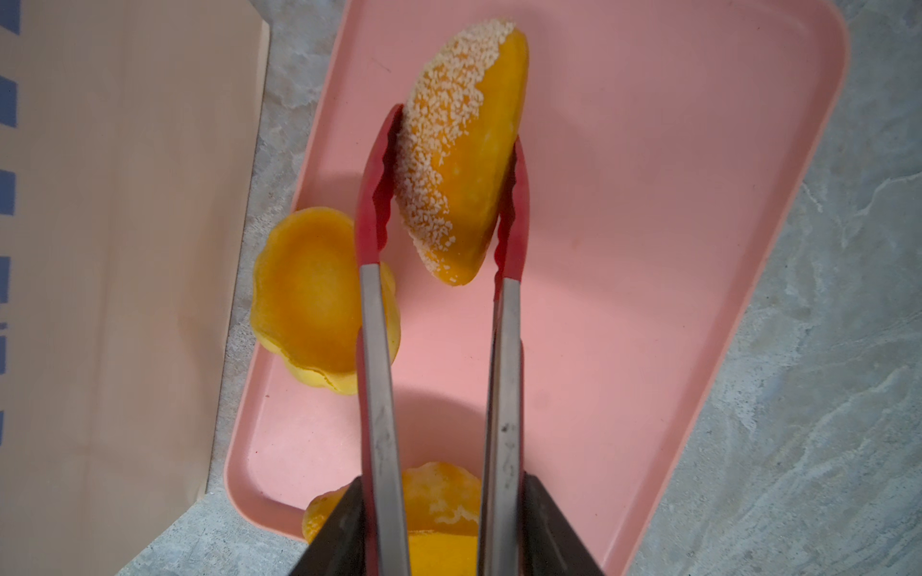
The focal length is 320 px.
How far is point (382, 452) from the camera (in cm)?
7.7
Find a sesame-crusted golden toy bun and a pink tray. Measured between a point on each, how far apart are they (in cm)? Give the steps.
Sesame-crusted golden toy bun: at (462, 111), depth ≈ 10.7 cm
Pink tray: at (680, 101), depth ≈ 18.6 cm
Gap across the image ≈ 14.0 cm
Depth gap = 18.6 - 10.7 = 7.9 cm
Total distance = √(gap across the image² + depth gap²) = √(14.0² + 7.9²) = 16.1 cm
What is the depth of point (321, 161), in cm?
18.8
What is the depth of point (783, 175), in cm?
19.1
